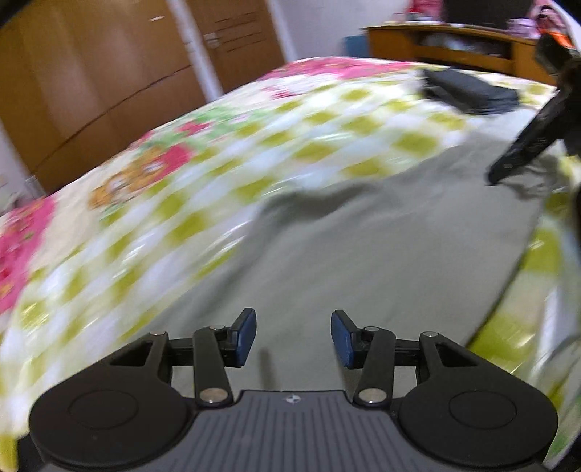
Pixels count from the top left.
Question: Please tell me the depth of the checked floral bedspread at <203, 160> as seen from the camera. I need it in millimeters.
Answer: 497

